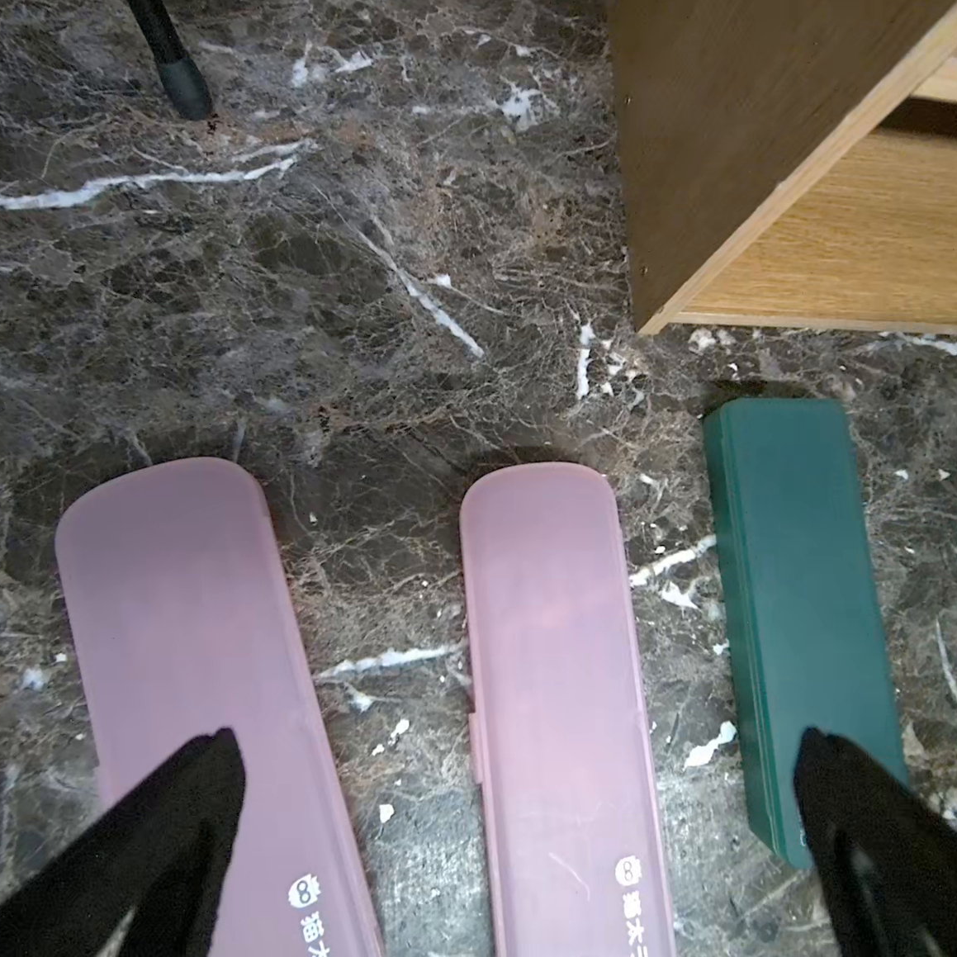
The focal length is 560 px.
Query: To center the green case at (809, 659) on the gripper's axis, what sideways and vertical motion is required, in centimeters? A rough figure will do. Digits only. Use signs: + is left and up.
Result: (-13, -11)
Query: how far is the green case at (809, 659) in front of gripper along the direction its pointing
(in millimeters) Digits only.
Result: 123
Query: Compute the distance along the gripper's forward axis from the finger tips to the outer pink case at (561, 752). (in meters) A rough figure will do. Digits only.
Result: 0.09
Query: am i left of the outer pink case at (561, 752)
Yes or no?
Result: Yes.
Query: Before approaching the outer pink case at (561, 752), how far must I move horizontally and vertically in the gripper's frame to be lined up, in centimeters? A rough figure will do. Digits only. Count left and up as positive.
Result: (-1, -12)
